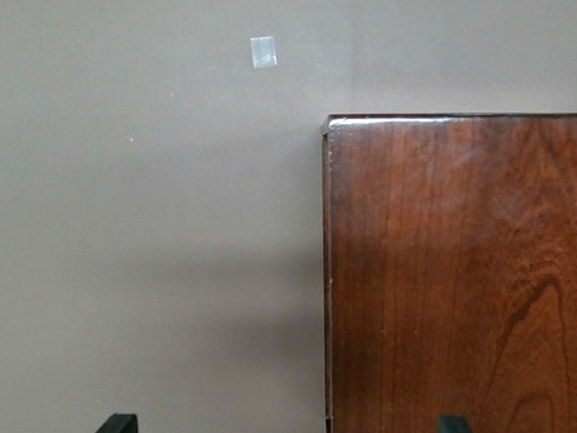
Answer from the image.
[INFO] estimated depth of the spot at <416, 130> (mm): 338
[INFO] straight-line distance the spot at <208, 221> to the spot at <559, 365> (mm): 368
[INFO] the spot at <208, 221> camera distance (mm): 563
